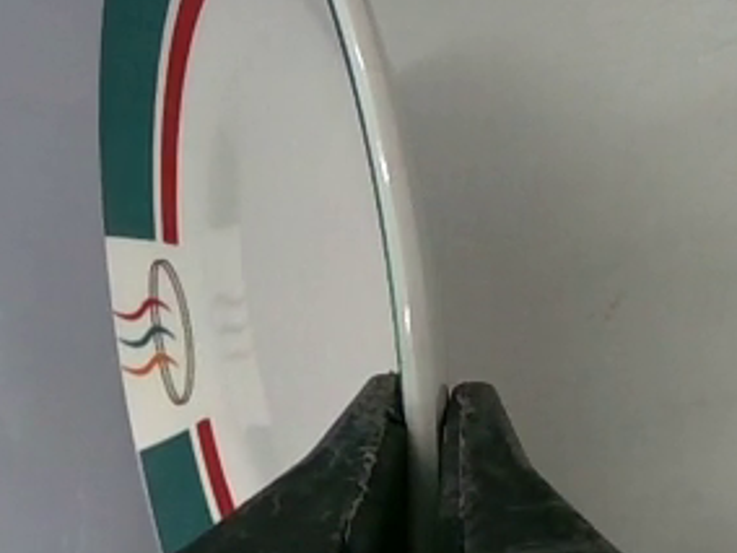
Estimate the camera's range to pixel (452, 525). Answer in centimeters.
9.0 centimeters.
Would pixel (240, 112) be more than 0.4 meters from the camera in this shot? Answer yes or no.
No.
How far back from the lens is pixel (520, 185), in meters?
0.267 meters.
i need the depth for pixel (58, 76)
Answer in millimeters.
395 millimeters.
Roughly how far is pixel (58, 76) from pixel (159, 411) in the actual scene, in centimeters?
16.9 centimeters.
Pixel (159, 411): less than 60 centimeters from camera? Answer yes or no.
Yes.
